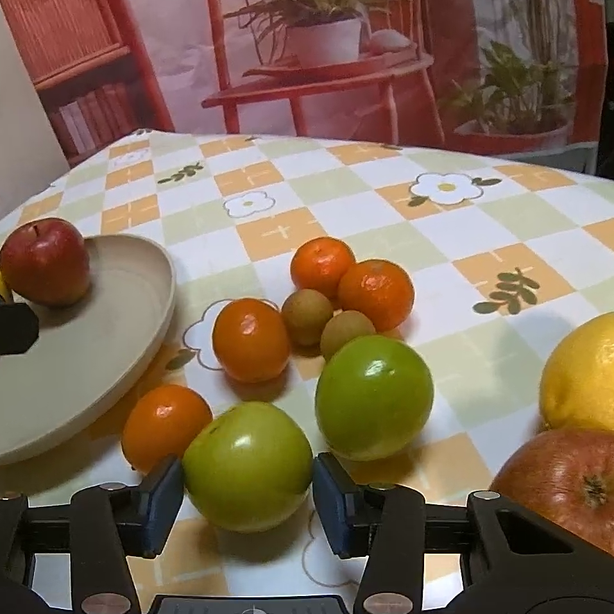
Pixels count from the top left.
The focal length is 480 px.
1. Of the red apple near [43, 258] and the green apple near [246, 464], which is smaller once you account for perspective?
The green apple.
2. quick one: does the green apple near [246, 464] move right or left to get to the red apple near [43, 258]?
Left.
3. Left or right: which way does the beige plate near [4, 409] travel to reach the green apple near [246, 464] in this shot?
Right.
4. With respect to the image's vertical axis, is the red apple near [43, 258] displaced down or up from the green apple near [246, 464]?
Up.
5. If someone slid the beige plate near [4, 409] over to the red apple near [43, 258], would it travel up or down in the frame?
Up.
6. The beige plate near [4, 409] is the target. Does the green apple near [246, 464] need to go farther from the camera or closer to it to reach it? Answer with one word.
Farther.
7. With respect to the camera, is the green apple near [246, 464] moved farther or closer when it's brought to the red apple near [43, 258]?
Farther.
